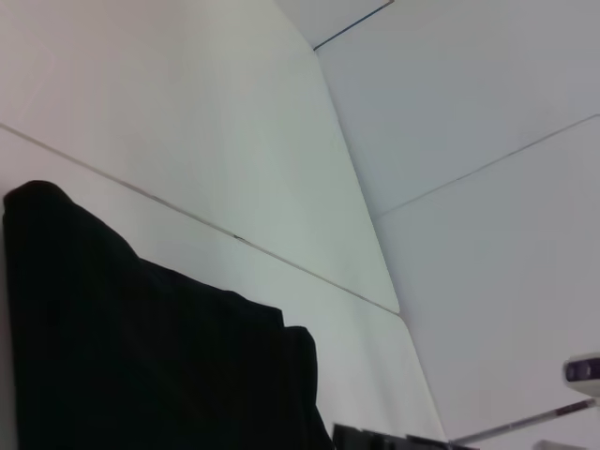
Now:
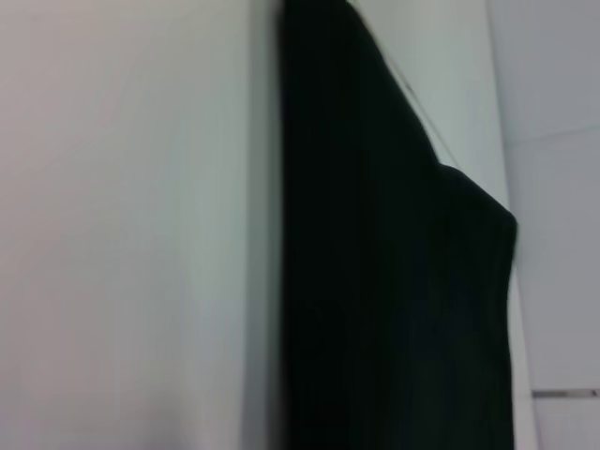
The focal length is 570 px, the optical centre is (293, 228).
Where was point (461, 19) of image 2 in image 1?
[301, 132]
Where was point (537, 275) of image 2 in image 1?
[430, 338]
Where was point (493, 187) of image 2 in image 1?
[368, 271]
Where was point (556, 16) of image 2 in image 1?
[390, 100]
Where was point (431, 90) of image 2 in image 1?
[271, 224]
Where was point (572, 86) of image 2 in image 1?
[417, 160]
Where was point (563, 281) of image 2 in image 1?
[453, 339]
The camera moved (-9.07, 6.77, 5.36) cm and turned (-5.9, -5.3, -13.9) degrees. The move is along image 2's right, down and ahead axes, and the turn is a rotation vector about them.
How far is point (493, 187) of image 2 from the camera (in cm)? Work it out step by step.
In image 1: (368, 271)
Lens distortion: small
With the camera's turn undone = (368, 271) rotated by (5.9, 5.3, 13.9) degrees = (416, 236)
Parallax in x = 416 - 493 = -77 px
Pixels from centre = 416 - 293 = 123 px
Depth = (focal length * move right - pixels from centre * move ahead) / parallax = (570 * (-9.07) - 123 * 5.36) / (-77) = (-5169.9 - 659.28) / (-77) = -5829.18 / (-77) = 75.7 cm
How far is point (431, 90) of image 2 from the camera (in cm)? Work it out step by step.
In image 1: (271, 224)
Lens distortion: small
With the camera's turn undone = (271, 224) rotated by (5.9, 5.3, 13.9) degrees = (332, 167)
Parallax in x = 332 - 431 = -99 px
Pixels from centre = 332 - 293 = 39 px
Depth = (focal length * move right - pixels from centre * move ahead) / parallax = (570 * (-9.07) - 39 * 5.36) / (-99) = (-5169.9 - 209.04) / (-99) = -5378.94 / (-99) = 54.3 cm
